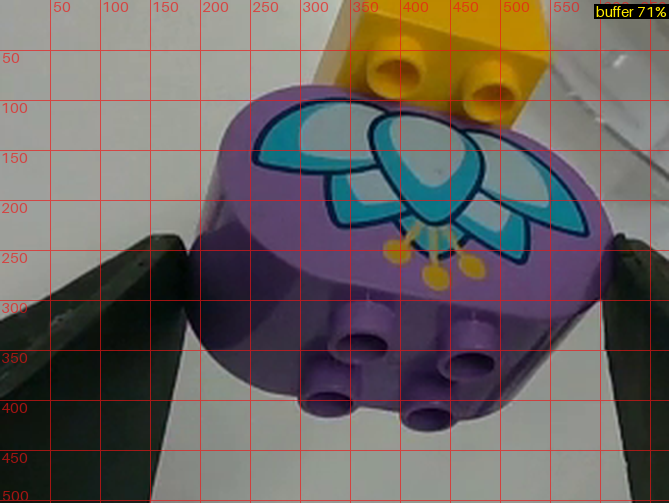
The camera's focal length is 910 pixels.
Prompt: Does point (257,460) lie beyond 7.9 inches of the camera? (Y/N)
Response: Y.

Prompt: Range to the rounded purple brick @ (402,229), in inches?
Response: About 5.1 inches.

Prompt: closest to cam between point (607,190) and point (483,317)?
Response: Point (483,317).

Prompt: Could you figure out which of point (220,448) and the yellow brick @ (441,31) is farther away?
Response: Point (220,448).

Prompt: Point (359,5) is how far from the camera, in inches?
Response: About 5.5 inches.

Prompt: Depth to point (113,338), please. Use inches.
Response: About 4.8 inches.

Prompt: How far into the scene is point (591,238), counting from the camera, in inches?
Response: About 5.5 inches.

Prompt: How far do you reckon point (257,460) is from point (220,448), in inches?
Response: About 0.8 inches.

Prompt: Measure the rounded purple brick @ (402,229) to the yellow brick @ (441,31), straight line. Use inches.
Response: About 1.3 inches.

